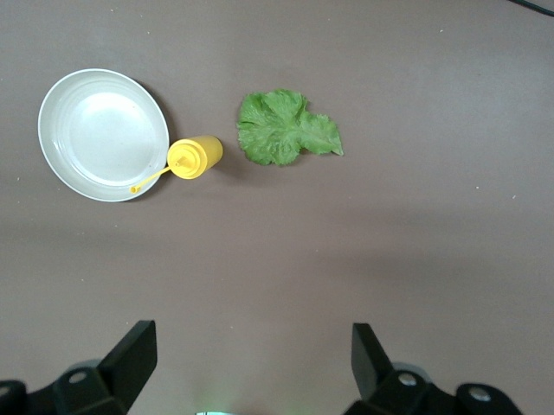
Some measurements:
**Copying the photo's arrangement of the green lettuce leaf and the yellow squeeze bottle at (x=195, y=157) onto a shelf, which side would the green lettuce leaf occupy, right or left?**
right

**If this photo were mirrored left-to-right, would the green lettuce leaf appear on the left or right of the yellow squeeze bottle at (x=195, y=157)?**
left

